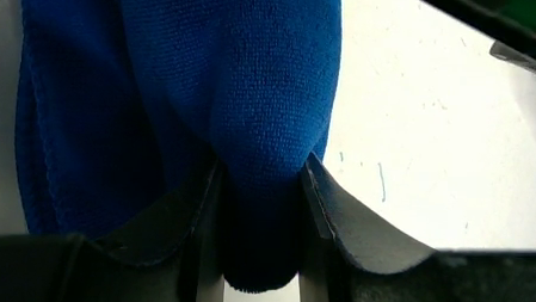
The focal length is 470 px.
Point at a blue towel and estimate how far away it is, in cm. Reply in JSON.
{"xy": [183, 20], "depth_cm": 12.0}
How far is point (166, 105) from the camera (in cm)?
13.2
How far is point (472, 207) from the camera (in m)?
0.369
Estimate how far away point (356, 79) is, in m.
0.252
